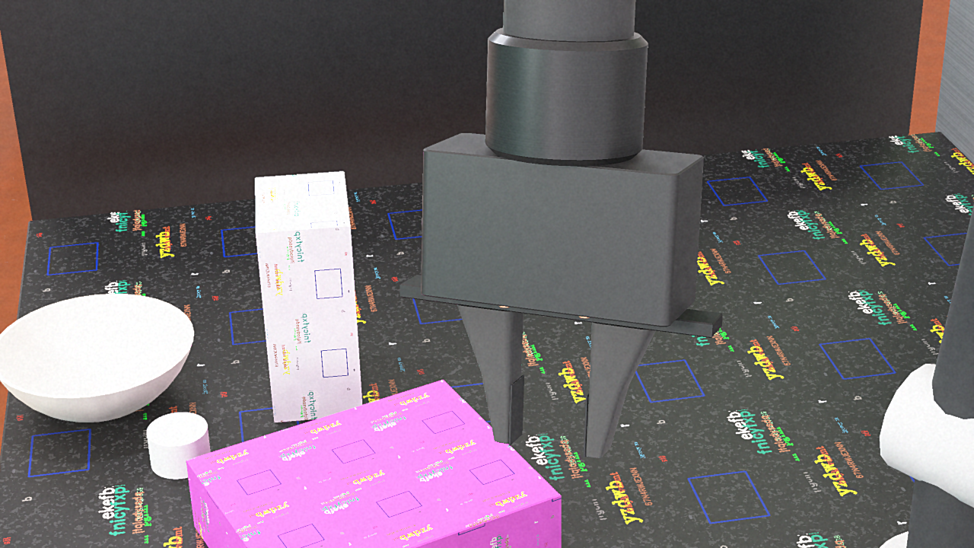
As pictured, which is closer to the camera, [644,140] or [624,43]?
[624,43]

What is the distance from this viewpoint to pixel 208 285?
1443 mm

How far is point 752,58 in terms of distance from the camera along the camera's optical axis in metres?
1.739

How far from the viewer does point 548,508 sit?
1076mm

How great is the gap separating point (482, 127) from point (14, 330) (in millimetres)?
587

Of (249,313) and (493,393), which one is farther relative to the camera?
(249,313)

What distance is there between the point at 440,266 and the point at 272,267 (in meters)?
0.523

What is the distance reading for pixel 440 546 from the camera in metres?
1.044

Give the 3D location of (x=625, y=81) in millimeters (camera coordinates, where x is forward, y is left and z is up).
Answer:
(650, -53, 74)

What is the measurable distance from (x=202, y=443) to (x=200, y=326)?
20.5 cm

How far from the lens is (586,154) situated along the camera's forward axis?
25.58 inches

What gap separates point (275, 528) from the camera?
105.2 centimetres

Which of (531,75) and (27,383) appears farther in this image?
(27,383)

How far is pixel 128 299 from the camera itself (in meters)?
1.332

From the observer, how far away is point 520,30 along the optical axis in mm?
652

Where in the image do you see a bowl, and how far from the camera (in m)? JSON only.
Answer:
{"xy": [94, 355], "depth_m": 1.327}

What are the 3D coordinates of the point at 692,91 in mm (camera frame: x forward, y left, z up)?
(1744, -211, 188)

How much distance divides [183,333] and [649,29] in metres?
0.637
